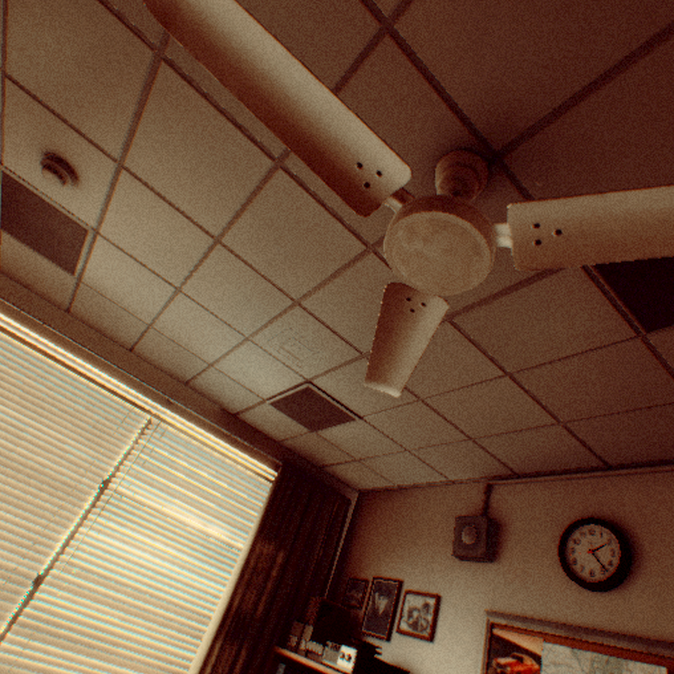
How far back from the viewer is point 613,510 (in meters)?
2.52

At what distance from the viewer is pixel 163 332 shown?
3328 mm

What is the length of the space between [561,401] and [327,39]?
2.09 meters

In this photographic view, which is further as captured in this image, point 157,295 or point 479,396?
point 157,295

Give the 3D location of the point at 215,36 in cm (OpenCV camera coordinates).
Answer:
(-30, -74, 108)

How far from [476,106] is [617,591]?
8.51 ft

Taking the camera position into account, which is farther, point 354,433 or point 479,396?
point 354,433

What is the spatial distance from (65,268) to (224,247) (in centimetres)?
147

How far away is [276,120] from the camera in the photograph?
1.18 meters

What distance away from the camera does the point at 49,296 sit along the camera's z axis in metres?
3.51

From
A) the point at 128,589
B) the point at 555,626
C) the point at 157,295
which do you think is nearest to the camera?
the point at 555,626

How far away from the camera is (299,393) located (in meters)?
3.31

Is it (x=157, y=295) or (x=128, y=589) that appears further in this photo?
(x=128, y=589)

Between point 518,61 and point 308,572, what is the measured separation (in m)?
4.07

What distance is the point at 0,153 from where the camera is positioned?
2.38 m

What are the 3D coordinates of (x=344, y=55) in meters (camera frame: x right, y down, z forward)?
(0.03, -0.92, 1.39)

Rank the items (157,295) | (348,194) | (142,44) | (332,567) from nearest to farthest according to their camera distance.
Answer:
(348,194)
(142,44)
(157,295)
(332,567)

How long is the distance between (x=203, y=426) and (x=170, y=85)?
116 inches

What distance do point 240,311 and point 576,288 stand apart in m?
1.91

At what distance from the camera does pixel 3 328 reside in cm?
348

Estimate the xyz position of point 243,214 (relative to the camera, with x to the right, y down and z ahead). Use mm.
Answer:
(-444, -594, 2090)

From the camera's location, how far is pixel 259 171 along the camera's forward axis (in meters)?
1.86

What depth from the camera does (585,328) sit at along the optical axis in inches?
74.0
